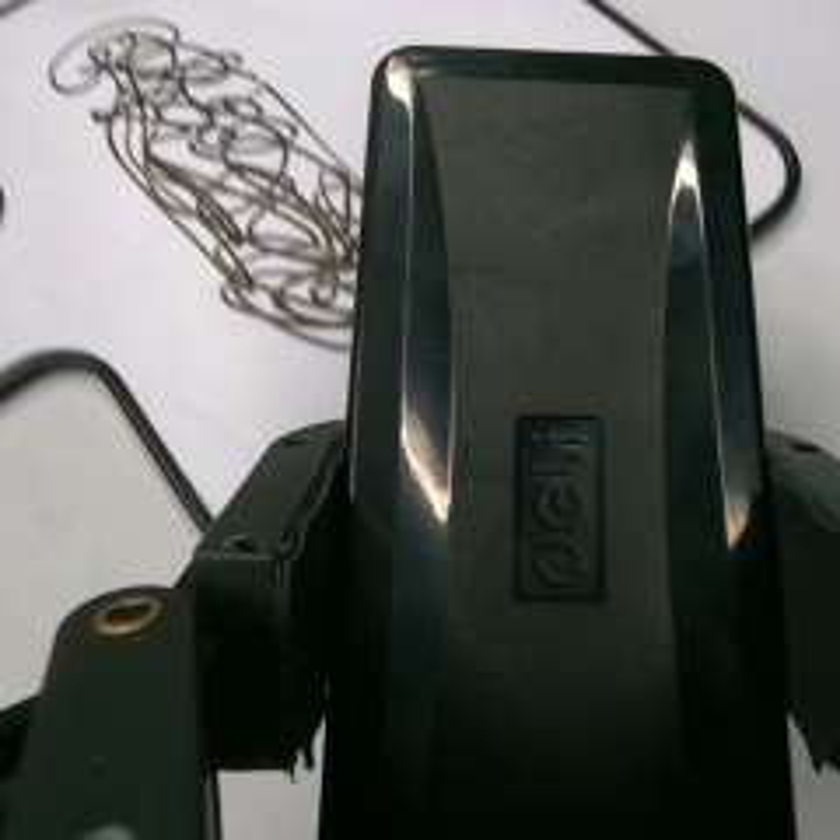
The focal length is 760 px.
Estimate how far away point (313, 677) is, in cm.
7.0
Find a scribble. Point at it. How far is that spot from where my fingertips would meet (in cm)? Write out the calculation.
Where the fingertips would meet: pixel (520, 464), depth ≈ 11.2 cm
Scribble: pixel (236, 169), depth ≈ 19.5 cm
Forward = object depth − fingertip depth = 19.5 − 11.2 = 8.3 cm
Right of the fingertips ≈ -6.7 cm
Down from the fingertips ≈ -7.1 cm
Distance = √(forward² + right² + down²) = √(8.3² + (-6.7)² + (-7.1)²) = 12.8 cm
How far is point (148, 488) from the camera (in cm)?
16.4
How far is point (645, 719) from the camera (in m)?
0.071
